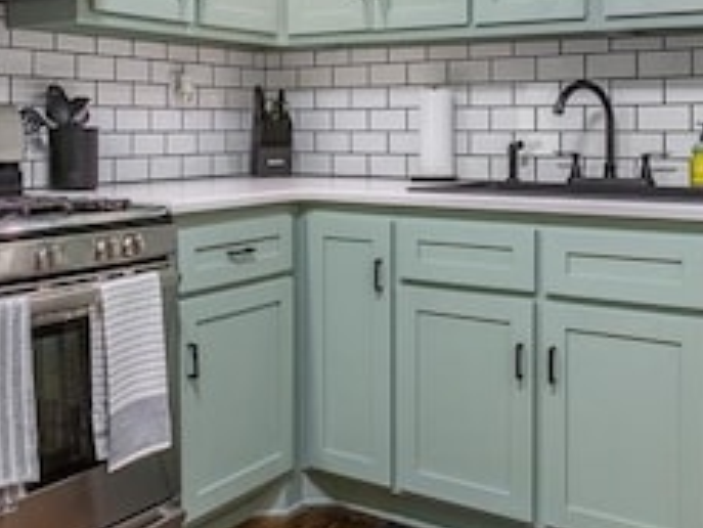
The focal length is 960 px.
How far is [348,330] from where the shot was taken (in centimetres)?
280

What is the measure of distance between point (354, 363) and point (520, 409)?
504 mm

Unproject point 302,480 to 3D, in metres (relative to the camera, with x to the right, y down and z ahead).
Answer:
(-0.16, 0.65, 3.02)

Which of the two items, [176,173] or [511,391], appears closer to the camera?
[511,391]

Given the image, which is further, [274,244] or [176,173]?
[176,173]

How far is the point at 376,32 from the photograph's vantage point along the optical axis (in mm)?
3078

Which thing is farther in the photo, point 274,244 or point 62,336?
point 274,244

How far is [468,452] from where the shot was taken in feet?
8.70

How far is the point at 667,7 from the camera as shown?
8.45 feet

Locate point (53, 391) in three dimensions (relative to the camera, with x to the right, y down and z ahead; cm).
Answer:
(-63, 26, 204)

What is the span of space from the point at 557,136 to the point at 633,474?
1.12m

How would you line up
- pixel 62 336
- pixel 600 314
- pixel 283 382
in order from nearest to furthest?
pixel 62 336
pixel 600 314
pixel 283 382

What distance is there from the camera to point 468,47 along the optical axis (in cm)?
320

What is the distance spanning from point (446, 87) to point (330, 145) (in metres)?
0.54

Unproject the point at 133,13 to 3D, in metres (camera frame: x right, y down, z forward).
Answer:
(-0.62, -0.71, 2.64)

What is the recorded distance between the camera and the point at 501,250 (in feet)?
8.26

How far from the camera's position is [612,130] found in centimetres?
294

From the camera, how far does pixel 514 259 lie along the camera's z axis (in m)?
2.50

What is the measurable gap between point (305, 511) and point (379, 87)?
4.80ft

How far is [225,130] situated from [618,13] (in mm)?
1478

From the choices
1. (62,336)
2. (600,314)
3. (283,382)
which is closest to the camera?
(62,336)

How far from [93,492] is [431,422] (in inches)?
37.7

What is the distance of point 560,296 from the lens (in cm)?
245
